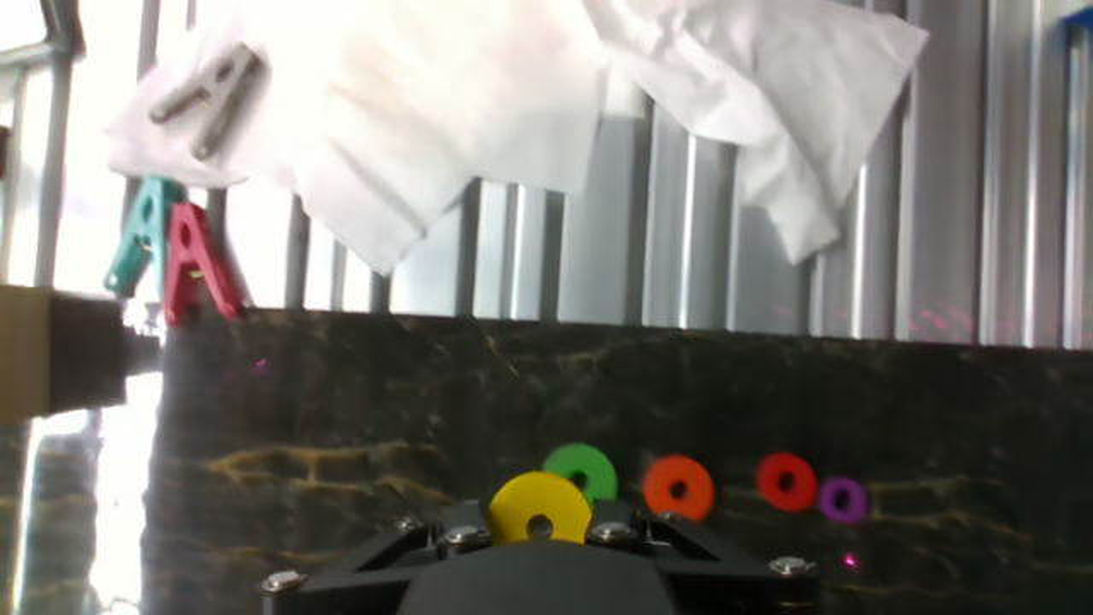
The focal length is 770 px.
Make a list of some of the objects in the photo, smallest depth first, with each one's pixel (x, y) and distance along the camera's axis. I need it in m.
- purple ring: [856, 509], 0.343 m
- red ring: [803, 494], 0.346 m
- orange ring: [666, 472], 0.347 m
- green ring: [567, 462], 0.348 m
- teal clothespin: [146, 234], 0.354 m
- gray clothespin: [224, 86], 0.356 m
- red clothespin: [190, 236], 0.358 m
- white tissue paper: [805, 89], 0.360 m
- white tissue paper: [378, 113], 0.361 m

